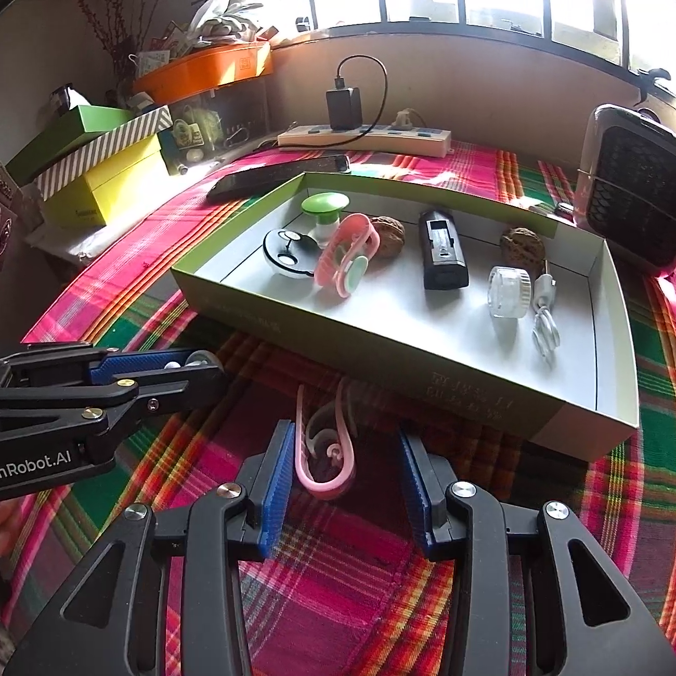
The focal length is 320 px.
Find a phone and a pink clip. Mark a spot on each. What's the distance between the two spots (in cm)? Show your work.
Phone: at (245, 184), depth ≈ 30.8 cm
Pink clip: at (354, 233), depth ≈ 17.7 cm
Gap across the image ≈ 16.1 cm
Depth gap = 30.8 − 17.7 = 13.1 cm
Total distance = √(gap across the image² + depth gap²) = √(16.1² + 13.1²) = 20.8 cm
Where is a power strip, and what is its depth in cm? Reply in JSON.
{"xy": [384, 139], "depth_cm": 36.0}
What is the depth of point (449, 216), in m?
0.197
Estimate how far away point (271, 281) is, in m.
0.200
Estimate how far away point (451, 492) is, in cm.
7.6
